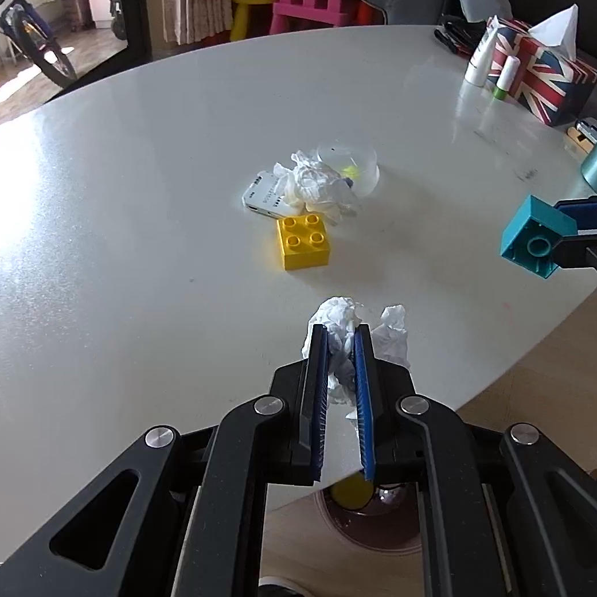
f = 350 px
Please tell me whether the yellow toy brick or the Union Jack tissue box is farther from the camera. Answer: The Union Jack tissue box
0.02 meters wide hole, the yellow toy brick pass or not
Write 1 for yes and 0 for no. Answer: 0
How far away does the white tissue located at [315, 187] sit from the point where this was shot? Answer: Roughly 0.246 meters
